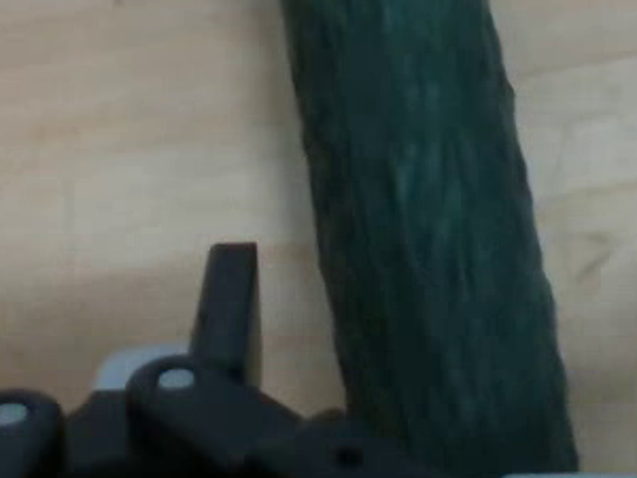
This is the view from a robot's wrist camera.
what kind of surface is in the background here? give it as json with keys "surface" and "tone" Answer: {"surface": "wooden tabletop or board", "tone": "light"}
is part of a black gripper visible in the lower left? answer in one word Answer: yes
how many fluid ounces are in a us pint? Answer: 16 fluid ounces
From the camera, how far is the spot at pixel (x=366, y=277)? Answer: Approximately 201 mm.
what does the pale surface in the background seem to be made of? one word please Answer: wood
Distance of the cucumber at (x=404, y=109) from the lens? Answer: Approximately 199 mm.
